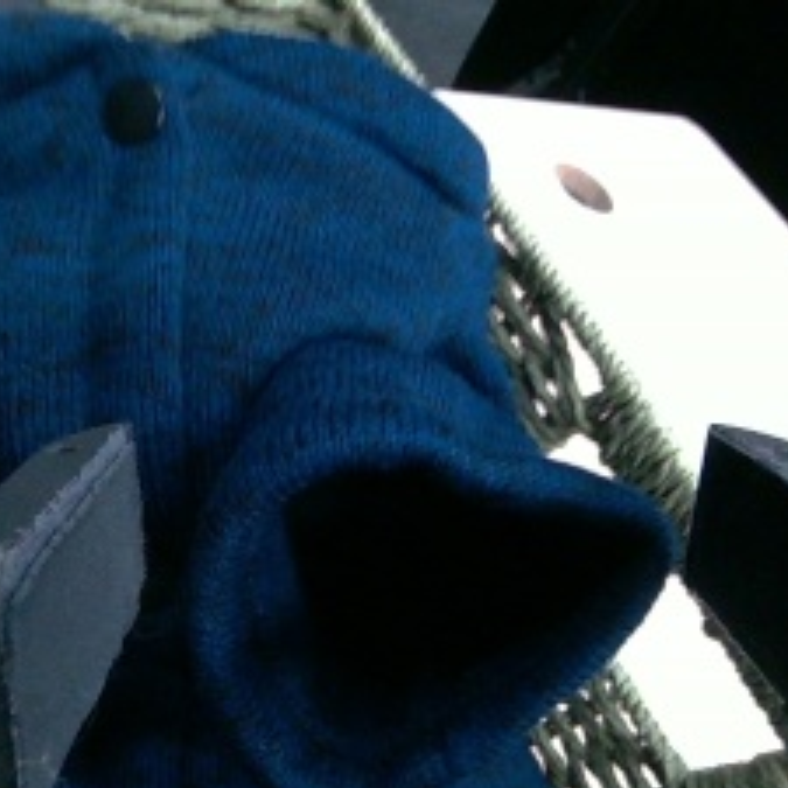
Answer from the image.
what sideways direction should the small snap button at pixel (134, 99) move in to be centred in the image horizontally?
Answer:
right
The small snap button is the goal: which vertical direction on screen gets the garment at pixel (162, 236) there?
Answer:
up
